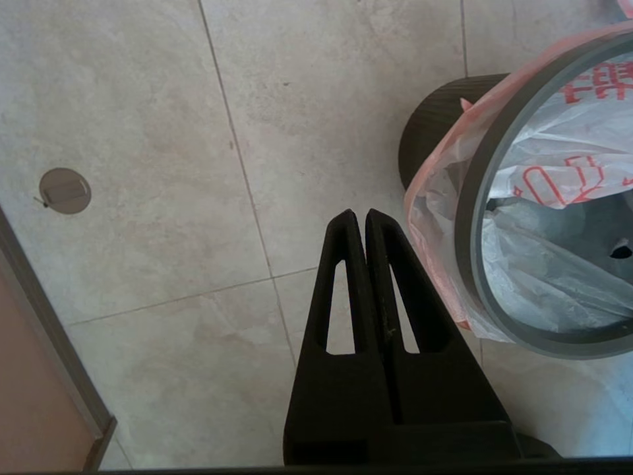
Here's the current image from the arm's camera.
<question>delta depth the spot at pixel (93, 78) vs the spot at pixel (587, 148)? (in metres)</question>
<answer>0.212 m.</answer>
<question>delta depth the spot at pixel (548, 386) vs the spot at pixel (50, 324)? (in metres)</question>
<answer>0.162 m.</answer>
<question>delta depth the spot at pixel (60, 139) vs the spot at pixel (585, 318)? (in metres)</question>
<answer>0.132 m.</answer>
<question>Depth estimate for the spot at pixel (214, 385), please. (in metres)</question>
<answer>0.671 m.</answer>
